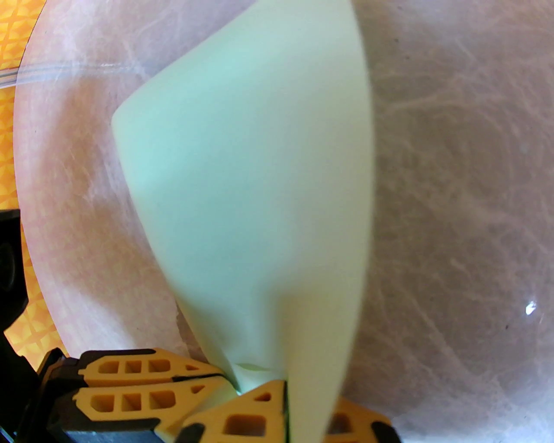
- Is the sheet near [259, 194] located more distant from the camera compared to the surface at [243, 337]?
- no
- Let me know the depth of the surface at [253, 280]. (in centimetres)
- Approximately 8.2 centimetres.
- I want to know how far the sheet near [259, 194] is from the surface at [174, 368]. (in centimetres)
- It comes to 8.0 centimetres.
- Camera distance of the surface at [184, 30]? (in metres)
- Estimated at 0.071 metres.
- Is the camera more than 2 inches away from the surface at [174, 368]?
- yes
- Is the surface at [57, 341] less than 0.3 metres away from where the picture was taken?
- no
